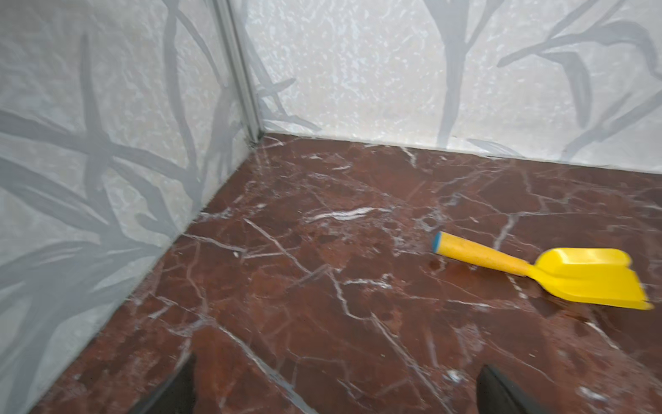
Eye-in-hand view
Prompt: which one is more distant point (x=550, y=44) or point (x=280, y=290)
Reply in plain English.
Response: Depth comparison of point (x=550, y=44) and point (x=280, y=290): the farther is point (x=550, y=44).

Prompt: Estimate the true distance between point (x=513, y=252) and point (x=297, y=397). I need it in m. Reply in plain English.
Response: Taking depth into account, point (x=513, y=252) and point (x=297, y=397) are 0.293 metres apart.

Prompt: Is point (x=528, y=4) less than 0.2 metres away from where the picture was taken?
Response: No.

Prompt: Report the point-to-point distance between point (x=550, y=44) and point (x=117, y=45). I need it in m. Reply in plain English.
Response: The vector from point (x=550, y=44) to point (x=117, y=45) has a length of 0.581 metres.

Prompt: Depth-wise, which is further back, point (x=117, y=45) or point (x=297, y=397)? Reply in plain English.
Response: Comparing point (x=297, y=397) and point (x=117, y=45), the more distant object is point (x=117, y=45).

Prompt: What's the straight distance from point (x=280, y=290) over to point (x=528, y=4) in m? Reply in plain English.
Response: The straight-line distance between point (x=280, y=290) and point (x=528, y=4) is 0.485 metres.

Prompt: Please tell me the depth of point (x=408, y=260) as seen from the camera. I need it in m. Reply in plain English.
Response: The camera sees point (x=408, y=260) at a depth of 0.348 metres.

